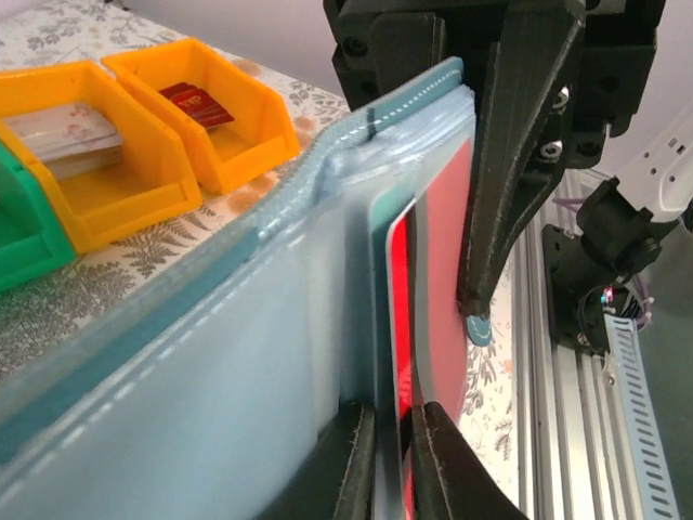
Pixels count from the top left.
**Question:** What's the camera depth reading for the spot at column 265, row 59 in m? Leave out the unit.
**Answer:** 0.775

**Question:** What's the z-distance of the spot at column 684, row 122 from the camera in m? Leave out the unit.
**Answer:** 0.396

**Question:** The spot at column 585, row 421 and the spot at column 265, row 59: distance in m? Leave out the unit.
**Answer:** 0.695

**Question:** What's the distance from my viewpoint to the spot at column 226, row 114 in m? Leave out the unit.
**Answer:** 0.566

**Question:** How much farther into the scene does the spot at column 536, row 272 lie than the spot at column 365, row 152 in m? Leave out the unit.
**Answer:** 0.494

